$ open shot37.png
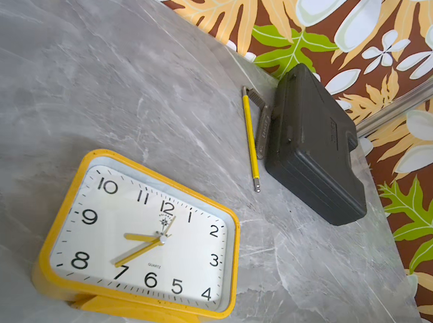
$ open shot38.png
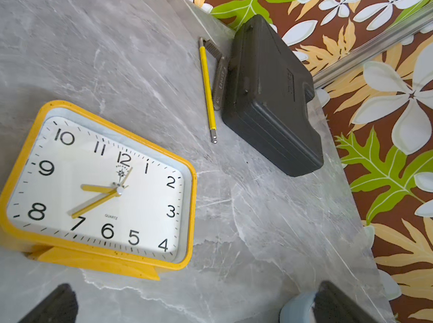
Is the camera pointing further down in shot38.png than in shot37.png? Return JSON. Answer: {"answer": "yes"}
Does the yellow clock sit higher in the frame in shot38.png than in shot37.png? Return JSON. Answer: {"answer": "yes"}
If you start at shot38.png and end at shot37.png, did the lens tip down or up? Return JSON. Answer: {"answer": "up"}
